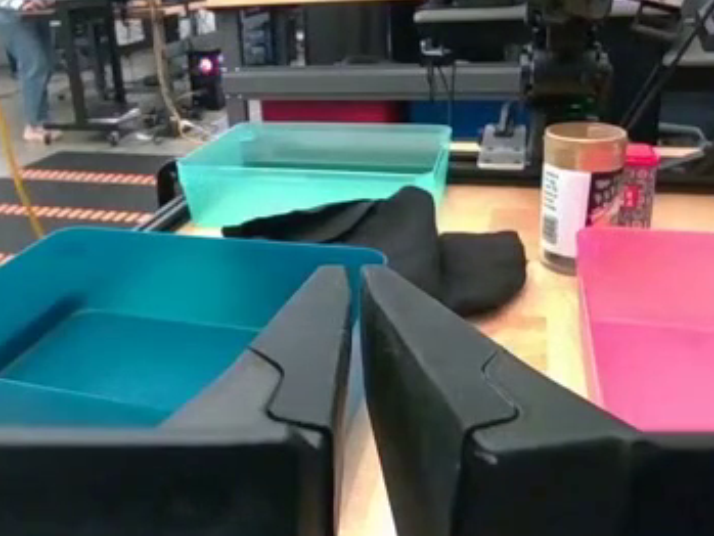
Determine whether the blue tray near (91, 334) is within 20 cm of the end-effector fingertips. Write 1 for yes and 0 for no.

0

